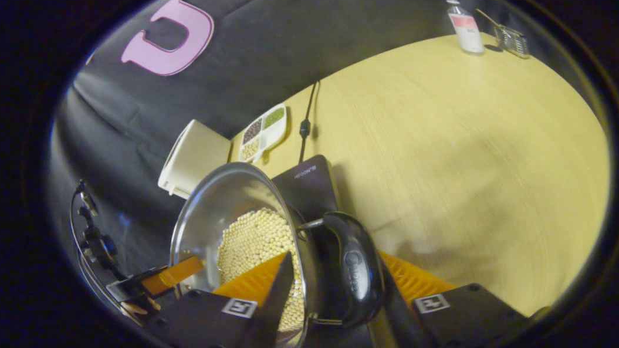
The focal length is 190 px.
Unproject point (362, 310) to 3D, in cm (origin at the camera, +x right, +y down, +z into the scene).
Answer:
(2.6, 8.5, 7.5)

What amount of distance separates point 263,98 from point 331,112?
231 millimetres

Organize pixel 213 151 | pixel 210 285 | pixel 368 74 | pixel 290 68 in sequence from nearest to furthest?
pixel 210 285
pixel 368 74
pixel 290 68
pixel 213 151

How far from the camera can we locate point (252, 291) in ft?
0.270

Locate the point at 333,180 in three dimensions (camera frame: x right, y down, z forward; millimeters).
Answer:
(30, 9, 238)

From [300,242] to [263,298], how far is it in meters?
0.054

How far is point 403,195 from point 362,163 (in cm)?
8.6

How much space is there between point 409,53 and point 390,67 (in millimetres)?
89

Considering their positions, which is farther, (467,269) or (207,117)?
(207,117)

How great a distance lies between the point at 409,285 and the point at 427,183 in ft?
0.538

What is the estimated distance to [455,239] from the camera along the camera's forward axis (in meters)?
0.149

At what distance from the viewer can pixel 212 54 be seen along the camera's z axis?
0.327 meters

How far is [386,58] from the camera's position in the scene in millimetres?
360

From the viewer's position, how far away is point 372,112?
1.011ft

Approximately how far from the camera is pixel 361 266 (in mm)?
91

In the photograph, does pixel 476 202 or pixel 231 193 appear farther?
pixel 231 193

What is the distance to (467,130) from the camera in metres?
0.188

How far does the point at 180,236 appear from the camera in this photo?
10.21 inches

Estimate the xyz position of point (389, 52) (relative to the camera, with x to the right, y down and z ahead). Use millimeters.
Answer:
(199, -370, 368)

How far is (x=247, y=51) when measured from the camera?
34.6 centimetres

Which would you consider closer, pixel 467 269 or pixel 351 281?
pixel 351 281

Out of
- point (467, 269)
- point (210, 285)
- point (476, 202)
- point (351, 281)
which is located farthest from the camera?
point (210, 285)

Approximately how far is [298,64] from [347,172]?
13.71 inches
